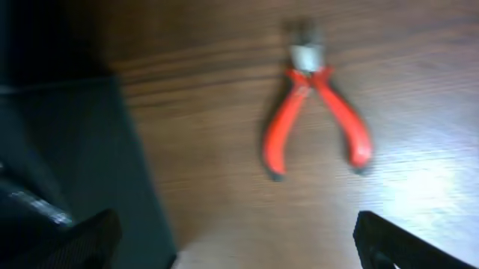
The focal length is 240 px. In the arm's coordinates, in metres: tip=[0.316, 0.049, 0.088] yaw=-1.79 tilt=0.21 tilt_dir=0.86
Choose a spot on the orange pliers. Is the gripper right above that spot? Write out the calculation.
Orange pliers: pixel (308, 74)
Where the gripper would land: (262, 138)
Gap right in the image: about 0.029 m
Gap up in the image: about 0.049 m
Image right, in the arm's axes = (cos(yaw), sin(yaw)) = (cos(-1.79), sin(-1.79)) = (-0.217, -0.976)
Image up, in the arm's axes = (-sin(yaw), cos(yaw)) = (0.976, -0.217)
Move = gap right * image right + gap up * image up = 0.029 * (-0.217, -0.976) + 0.049 * (0.976, -0.217) = (0.042, -0.039) m
Goal = tip + move = (0.316, 0.049) + (0.042, -0.039) = (0.358, 0.010) m
Length of the move = sqrt(0.042^2 + (-0.039)^2) = 0.057 m
Lined up (within 0.02 m)? 0.057 >= 0.02, so no
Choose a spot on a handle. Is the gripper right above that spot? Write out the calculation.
Handle: pixel (280, 126)
Where the gripper would land: (262, 138)
Gap right in the image: about 0.013 m
Gap up in the image: about 0.013 m
Image right, in the arm's axes = (cos(yaw), sin(yaw)) = (cos(-1.79), sin(-1.79)) = (-0.217, -0.976)
Image up, in the arm's axes = (-sin(yaw), cos(yaw)) = (0.976, -0.217)
Move = gap right * image right + gap up * image up = 0.013 * (-0.217, -0.976) + 0.013 * (0.976, -0.217) = (0.010, -0.016) m
Goal = tip + move = (0.316, 0.049) + (0.010, -0.016) = (0.326, 0.033) m
Length of the move = sqrt(0.010^2 + (-0.016)^2) = 0.019 m
Lined up (within 0.02 m)? 0.019 < 0.02, so yes
